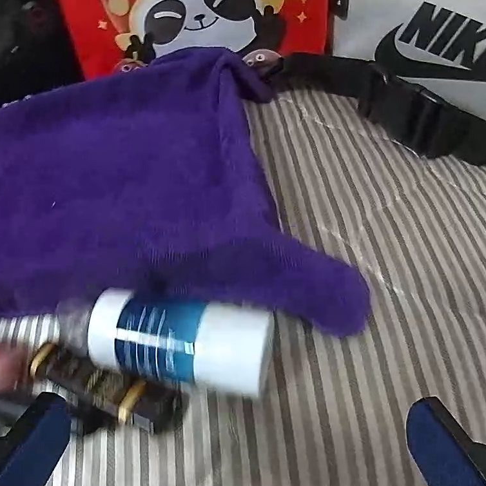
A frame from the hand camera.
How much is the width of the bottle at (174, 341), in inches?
1.3 inches
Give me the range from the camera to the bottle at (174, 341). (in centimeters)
15.1 centimeters
